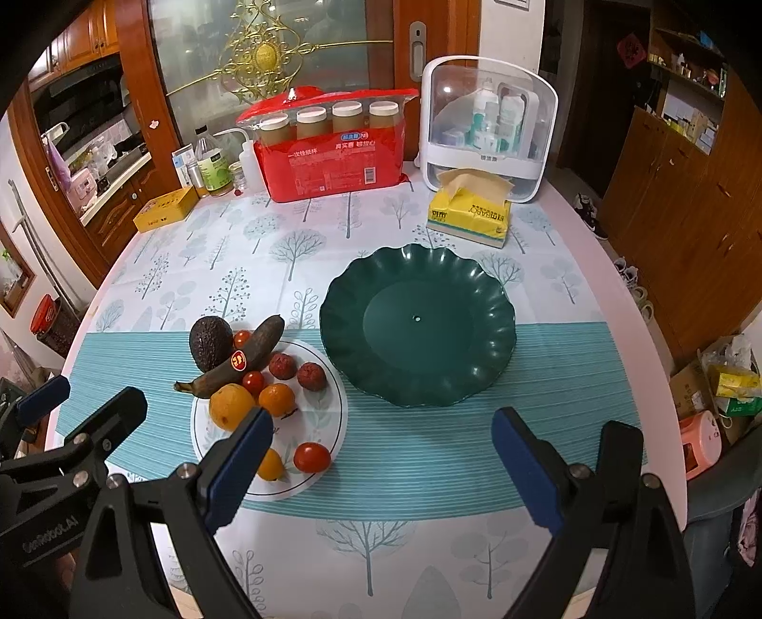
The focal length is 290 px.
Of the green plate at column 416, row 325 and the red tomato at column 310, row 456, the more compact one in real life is the red tomato.
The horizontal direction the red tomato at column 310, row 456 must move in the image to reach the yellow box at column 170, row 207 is left.
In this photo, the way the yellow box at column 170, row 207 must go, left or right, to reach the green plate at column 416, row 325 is right.
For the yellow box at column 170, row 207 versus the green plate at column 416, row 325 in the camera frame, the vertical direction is up.
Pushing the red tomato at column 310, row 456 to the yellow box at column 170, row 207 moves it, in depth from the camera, farther
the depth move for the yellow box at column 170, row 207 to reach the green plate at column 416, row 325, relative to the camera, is closer
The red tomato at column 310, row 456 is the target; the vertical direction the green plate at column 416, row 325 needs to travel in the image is down.
